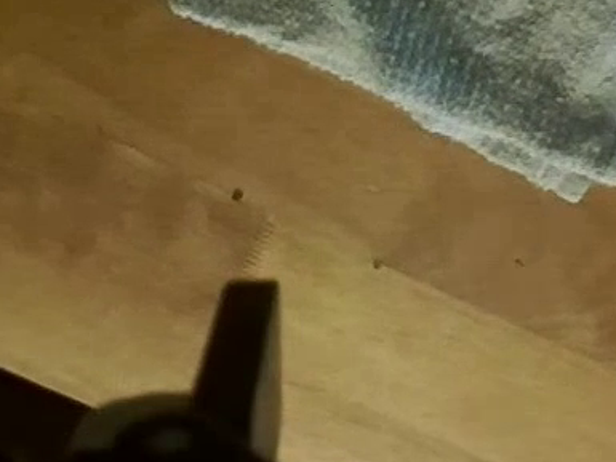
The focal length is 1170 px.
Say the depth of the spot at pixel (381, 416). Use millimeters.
542 millimeters
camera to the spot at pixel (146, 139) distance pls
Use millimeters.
482 millimeters
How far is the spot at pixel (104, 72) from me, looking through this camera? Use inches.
18.4 inches
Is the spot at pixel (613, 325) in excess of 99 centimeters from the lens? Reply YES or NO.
NO
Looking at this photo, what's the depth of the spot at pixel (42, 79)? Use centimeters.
47.4 centimeters
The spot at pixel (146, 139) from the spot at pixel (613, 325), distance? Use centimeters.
20.9 centimeters
